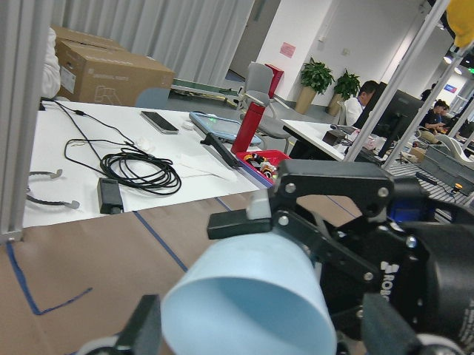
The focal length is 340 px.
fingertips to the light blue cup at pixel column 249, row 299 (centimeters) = 0.9
